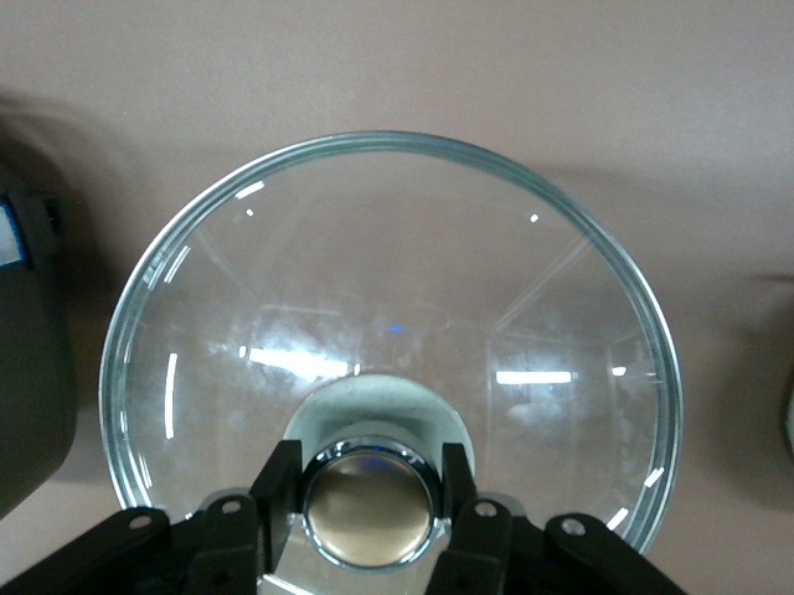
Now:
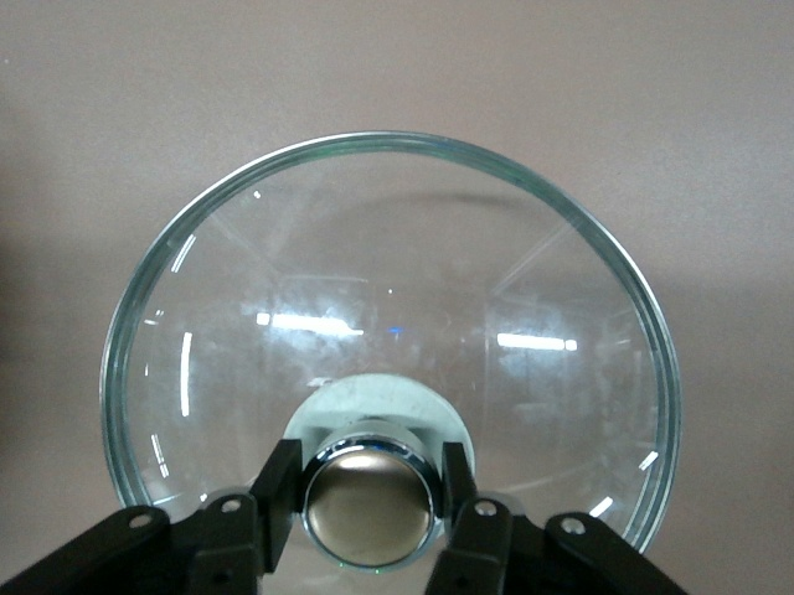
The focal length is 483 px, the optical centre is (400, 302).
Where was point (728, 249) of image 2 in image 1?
[641, 248]
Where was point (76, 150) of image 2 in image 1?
[175, 175]
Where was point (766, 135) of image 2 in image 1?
[673, 166]
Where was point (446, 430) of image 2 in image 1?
moved
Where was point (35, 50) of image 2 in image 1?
[143, 105]
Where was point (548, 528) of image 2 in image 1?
on the gripper
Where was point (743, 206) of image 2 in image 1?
[654, 217]
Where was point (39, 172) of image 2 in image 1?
[150, 191]
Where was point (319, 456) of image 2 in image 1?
moved
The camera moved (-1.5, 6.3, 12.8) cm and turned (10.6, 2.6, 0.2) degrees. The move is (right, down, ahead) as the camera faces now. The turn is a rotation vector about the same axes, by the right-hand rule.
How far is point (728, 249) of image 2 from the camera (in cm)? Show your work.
In image 1: (641, 248)
Lens distortion: small
Corrected for the turn = (641, 248) rotated by (-10.6, -2.6, -0.2) degrees = (613, 337)
Disparity in x = 613 - 728 = -115 px
Pixels from centre = 613 - 400 = 213 px
Depth = (focal length * move right - pixels from centre * move ahead) / disparity = (483 * (-1.5) - 213 * 12.8) / (-115) = (-724.5 - 2726.4) / (-115) = -3450.9 / (-115) = 30.0 cm
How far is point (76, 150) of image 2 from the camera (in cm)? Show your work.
In image 1: (175, 175)
Lens distortion: small
Corrected for the turn = (175, 175) rotated by (-10.6, -2.6, -0.2) degrees = (155, 266)
Disparity in y = 266 - 150 = 116 px
Pixels from centre = 266 - 302 = -36 px
Depth = (focal length * move down - pixels from centre * move ahead) / disparity = (483 * 6.3 - (-36) * 12.8) / 116 = (3042.9 - (-460.8)) / 116 = 3503.7 / 116 = 30.2 cm
